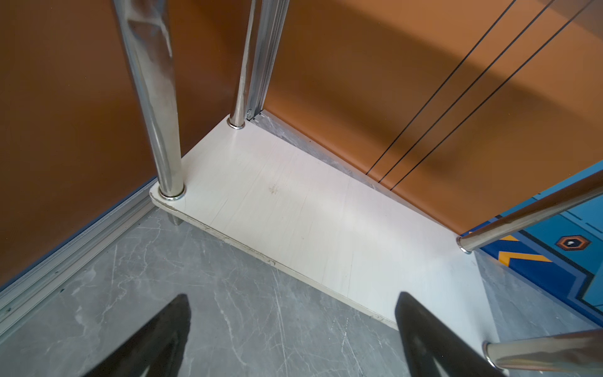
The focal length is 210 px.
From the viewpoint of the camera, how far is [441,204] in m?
0.512

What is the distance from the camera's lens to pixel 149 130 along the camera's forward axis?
184 mm

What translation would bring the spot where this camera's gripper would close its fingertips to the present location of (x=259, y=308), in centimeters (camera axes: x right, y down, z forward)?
(-4.3, 10.1, 18.3)

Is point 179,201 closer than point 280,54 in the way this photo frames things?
Yes

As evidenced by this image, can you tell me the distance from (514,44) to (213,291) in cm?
54.6

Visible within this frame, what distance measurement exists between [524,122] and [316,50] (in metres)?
0.392

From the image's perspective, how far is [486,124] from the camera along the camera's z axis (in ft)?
1.266

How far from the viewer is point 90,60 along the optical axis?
0.646ft

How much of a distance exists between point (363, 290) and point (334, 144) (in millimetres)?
352

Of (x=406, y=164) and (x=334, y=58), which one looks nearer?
(x=334, y=58)

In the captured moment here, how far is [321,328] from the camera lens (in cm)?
28.8

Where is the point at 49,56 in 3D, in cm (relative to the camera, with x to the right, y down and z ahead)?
(-19.9, -9.8, 17.2)

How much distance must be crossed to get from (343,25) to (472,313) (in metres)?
0.486

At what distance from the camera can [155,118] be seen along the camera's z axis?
0.576 ft

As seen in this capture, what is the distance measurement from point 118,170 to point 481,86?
572 millimetres

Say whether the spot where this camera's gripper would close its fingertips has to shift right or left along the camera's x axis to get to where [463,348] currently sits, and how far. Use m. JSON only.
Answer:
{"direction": "right", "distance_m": 0.051}

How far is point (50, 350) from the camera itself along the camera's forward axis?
19.9 centimetres

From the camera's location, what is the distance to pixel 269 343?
0.259 metres

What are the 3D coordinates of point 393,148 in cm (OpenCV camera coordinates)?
(22.8, -7.9, 48.2)

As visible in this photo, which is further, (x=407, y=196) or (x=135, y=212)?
(x=407, y=196)

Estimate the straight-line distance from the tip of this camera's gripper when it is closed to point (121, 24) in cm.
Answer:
17.3

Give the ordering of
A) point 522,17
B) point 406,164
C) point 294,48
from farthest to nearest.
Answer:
point 406,164 > point 294,48 > point 522,17

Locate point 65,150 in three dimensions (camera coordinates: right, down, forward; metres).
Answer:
(-0.229, -0.033, 0.212)

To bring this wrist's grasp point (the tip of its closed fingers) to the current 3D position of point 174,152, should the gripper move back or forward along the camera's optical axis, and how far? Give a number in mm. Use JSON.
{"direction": "forward", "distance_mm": 121}

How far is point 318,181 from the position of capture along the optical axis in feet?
1.161

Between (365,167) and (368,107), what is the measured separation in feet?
0.473

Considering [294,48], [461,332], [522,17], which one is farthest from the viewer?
[294,48]
